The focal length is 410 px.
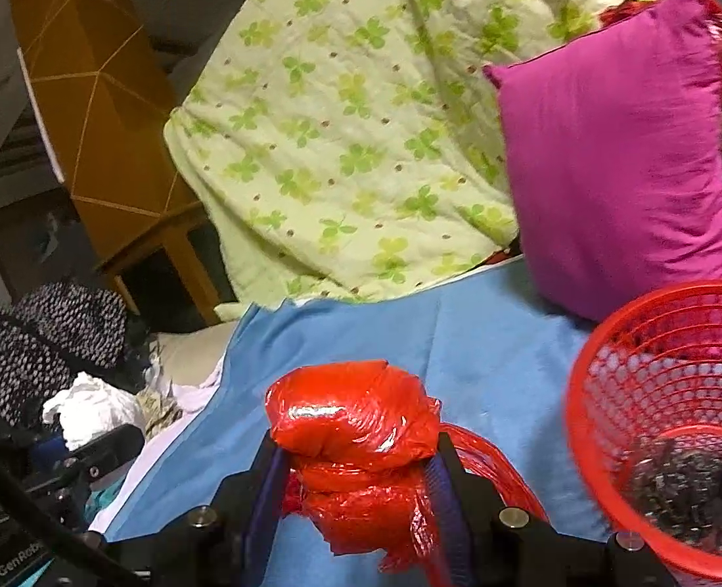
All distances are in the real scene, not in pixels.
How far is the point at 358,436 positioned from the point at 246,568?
48 mm

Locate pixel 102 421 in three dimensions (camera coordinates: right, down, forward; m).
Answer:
(-0.128, 0.060, 0.163)

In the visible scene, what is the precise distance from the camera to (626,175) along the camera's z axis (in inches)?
12.48

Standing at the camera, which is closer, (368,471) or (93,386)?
(368,471)

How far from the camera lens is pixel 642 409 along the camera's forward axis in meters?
0.266

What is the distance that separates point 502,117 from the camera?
511mm

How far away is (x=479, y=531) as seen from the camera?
0.070 metres

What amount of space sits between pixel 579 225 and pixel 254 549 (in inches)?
17.60

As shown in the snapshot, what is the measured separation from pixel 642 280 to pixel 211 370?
91.9 centimetres

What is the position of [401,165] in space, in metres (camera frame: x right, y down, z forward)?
(0.112, -0.358, 1.084)

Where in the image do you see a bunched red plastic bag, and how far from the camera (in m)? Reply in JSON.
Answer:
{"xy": [352, 415], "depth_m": 0.104}

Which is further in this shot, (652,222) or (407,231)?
(407,231)

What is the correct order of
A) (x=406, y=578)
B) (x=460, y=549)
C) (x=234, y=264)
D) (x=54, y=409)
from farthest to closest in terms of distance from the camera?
(x=234, y=264) → (x=406, y=578) → (x=54, y=409) → (x=460, y=549)

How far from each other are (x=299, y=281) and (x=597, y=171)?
94.8cm

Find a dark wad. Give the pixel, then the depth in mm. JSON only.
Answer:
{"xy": [674, 480], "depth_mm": 179}

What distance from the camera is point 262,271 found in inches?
50.85

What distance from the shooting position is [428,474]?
108 millimetres

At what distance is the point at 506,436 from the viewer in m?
0.384

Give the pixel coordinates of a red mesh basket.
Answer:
[640,317]

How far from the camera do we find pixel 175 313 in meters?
1.274
